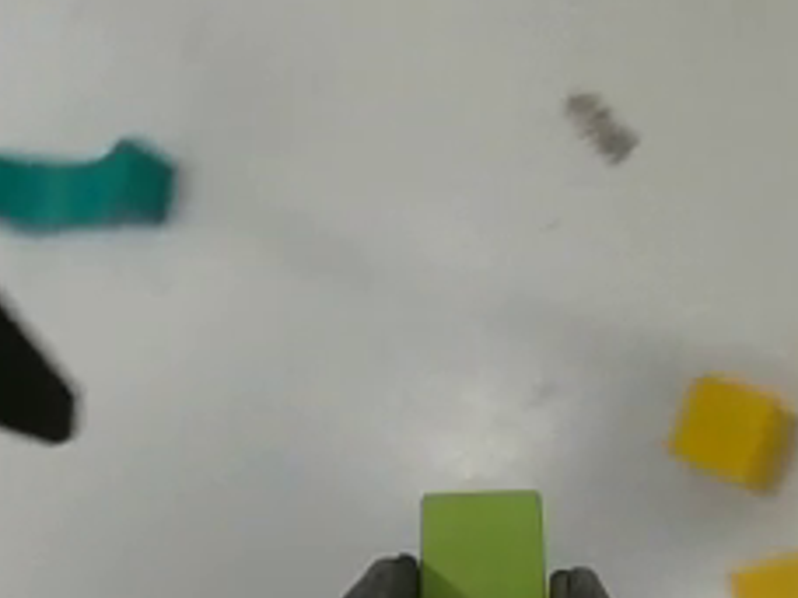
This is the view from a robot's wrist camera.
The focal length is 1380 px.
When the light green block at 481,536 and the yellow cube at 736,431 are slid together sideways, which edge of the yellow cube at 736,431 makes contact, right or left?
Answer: Left
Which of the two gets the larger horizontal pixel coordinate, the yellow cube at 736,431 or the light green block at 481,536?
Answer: The yellow cube
